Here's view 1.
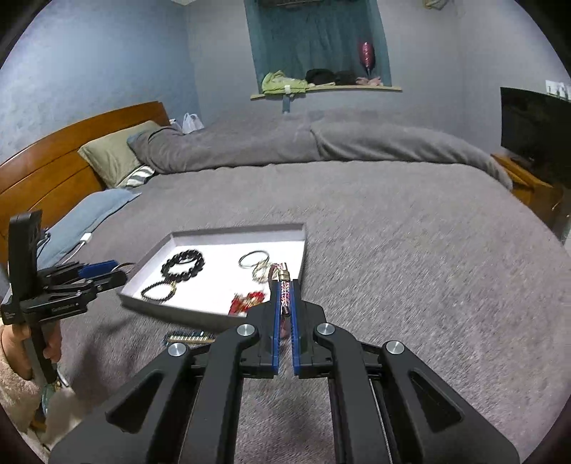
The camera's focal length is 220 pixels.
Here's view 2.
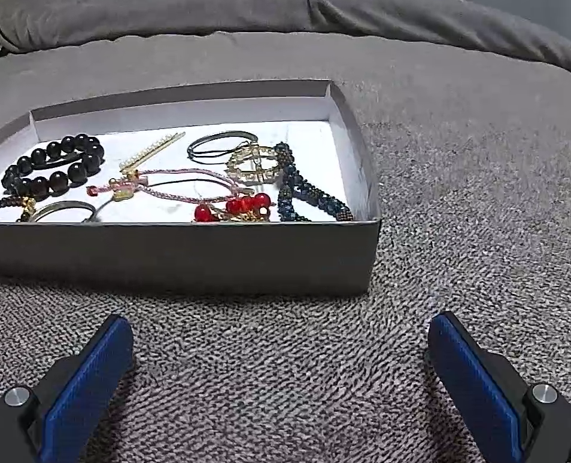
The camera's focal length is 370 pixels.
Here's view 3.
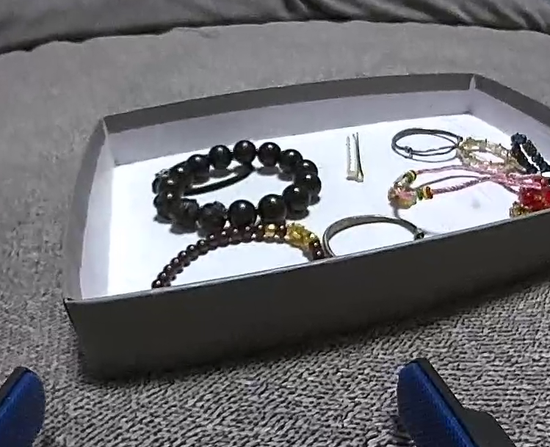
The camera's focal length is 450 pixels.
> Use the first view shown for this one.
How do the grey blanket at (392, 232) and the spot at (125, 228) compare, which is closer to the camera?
the grey blanket at (392, 232)
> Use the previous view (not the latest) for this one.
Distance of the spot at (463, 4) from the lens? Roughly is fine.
about 634 mm
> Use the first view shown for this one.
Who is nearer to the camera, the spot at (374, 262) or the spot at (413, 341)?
the spot at (413, 341)
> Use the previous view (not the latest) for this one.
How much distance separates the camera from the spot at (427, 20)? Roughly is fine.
about 633 mm
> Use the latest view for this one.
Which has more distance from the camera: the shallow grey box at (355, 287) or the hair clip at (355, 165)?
the hair clip
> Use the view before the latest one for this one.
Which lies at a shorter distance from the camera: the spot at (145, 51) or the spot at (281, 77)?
the spot at (281, 77)
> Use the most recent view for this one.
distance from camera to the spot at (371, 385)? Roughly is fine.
about 132 mm
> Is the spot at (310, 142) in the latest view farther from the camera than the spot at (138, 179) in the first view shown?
no
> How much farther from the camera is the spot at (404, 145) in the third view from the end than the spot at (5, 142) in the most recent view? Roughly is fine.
325 mm
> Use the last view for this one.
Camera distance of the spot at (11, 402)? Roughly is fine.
about 87 mm
